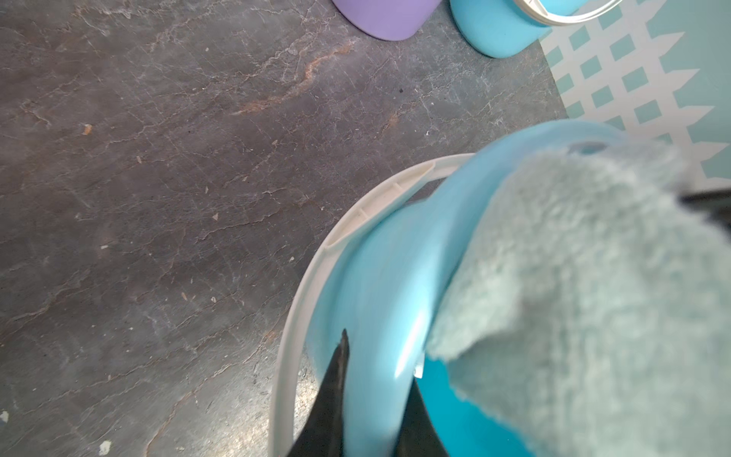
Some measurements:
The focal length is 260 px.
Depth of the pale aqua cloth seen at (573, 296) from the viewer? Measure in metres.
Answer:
0.049 metres.
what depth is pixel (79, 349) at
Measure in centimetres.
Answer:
18.2 centimetres.
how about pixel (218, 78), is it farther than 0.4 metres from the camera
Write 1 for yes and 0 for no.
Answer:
0
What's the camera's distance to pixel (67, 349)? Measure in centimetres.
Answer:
17.9 centimetres.
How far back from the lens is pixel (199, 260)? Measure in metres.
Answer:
0.220 metres.
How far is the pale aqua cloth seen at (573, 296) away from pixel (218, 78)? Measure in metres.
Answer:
0.314 metres.
